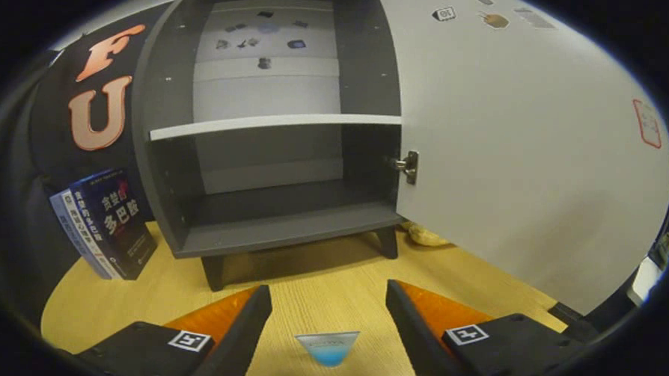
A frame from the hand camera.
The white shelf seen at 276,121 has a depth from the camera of 13 inches.
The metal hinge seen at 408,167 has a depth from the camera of 16 inches.
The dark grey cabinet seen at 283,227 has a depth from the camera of 16 inches.
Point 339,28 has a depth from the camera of 21 inches.
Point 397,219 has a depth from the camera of 17 inches.
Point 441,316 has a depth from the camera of 4 inches.
